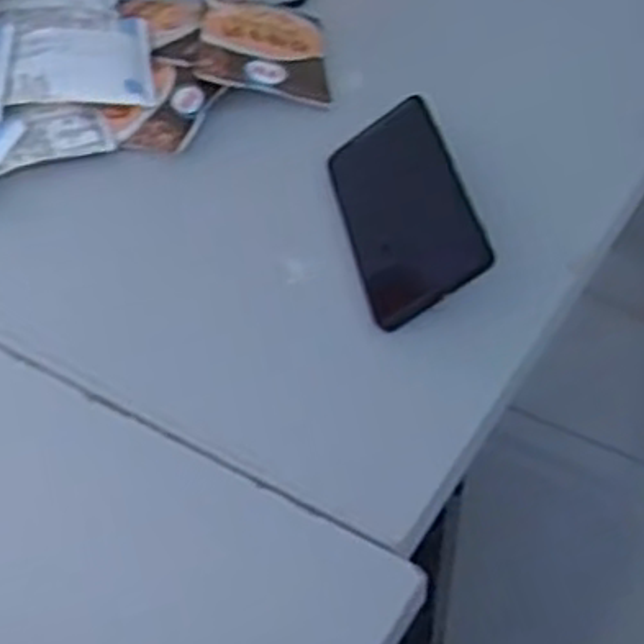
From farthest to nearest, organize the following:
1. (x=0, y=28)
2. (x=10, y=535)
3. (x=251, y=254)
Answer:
(x=0, y=28) → (x=251, y=254) → (x=10, y=535)

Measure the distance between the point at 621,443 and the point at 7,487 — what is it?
1.35 m

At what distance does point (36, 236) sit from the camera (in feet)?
2.14

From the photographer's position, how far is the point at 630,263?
160.2 cm

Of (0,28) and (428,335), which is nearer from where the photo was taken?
(428,335)

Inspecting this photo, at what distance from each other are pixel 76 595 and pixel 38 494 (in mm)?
56

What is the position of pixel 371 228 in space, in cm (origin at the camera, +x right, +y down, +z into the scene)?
(3.0, -5.7, 63.4)

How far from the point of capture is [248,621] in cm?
51.6

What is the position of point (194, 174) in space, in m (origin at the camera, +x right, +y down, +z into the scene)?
(-0.086, -0.100, 0.696)

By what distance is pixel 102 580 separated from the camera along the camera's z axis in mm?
535

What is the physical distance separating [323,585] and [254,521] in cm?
4.7

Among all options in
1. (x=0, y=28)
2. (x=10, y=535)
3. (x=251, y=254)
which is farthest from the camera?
(x=0, y=28)

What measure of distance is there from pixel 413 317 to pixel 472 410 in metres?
0.06

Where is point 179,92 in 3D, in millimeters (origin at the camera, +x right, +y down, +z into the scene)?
(-100, -161, 721)

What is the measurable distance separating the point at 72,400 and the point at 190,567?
11.0cm

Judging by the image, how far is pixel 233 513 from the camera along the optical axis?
523 mm

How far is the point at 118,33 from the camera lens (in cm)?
74.2

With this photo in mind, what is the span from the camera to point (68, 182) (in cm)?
68.8

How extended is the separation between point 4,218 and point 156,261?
0.350 ft

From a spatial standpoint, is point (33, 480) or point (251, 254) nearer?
point (33, 480)

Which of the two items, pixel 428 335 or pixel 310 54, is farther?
pixel 310 54

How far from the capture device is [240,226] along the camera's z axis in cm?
65.7

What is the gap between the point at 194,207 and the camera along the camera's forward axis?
676 millimetres
